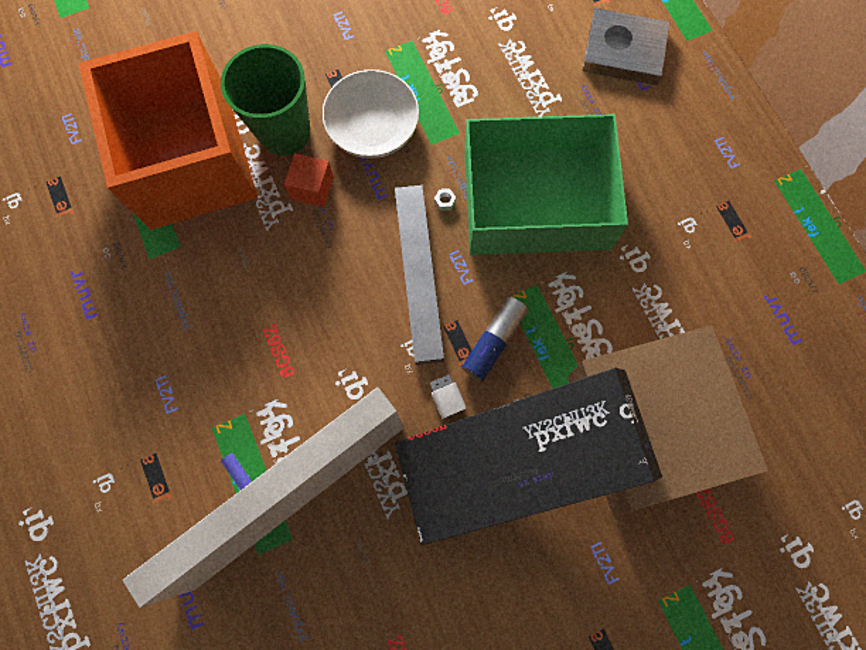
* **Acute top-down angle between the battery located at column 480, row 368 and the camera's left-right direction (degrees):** 57
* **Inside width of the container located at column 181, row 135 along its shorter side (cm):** 7.9
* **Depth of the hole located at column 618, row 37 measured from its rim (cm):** 1.0
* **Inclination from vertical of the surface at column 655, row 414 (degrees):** 90
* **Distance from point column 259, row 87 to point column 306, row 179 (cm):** 9.1
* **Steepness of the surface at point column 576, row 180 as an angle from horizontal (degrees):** 0
